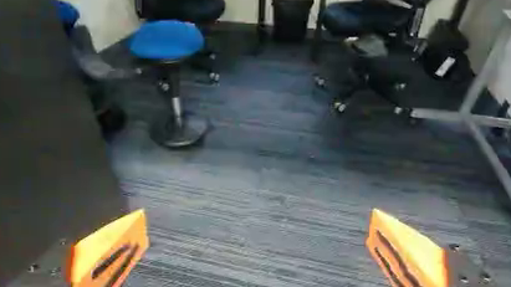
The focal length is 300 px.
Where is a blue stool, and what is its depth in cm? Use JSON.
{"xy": [163, 44], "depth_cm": 125.5}
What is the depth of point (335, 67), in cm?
236.7
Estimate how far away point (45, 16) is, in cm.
64.2
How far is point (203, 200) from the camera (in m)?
1.296
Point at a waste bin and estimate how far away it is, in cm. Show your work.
Location: (291, 6)
Endpoints: (274, 17), (307, 17)
Size in pixels = 307 - 274 = 33 px
True size ~ 30.2 cm
Depth = focal length * true size / size in pixels = 300 * 30.2 / 33 = 274.5 cm
